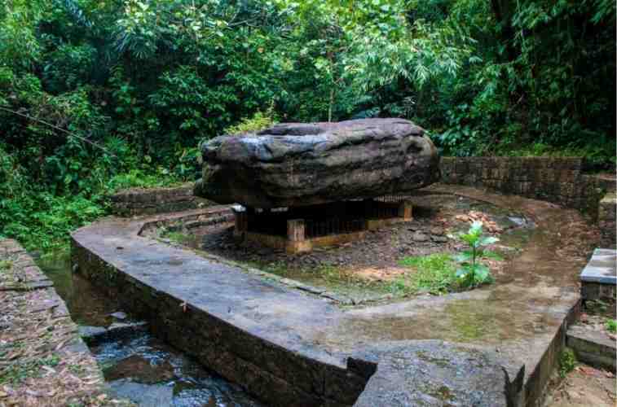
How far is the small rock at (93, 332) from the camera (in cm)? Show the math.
Opposite edges: (78, 330), (106, 331)
Real size ≈ 22.6 cm
Size in the image = √((106 - 78)² + (331 - 330)²) = 28 px
Focal length ≈ 480 px
Depth = focal length × real size / size in the image = 480 × 22.6 / 28 = 387.4 cm
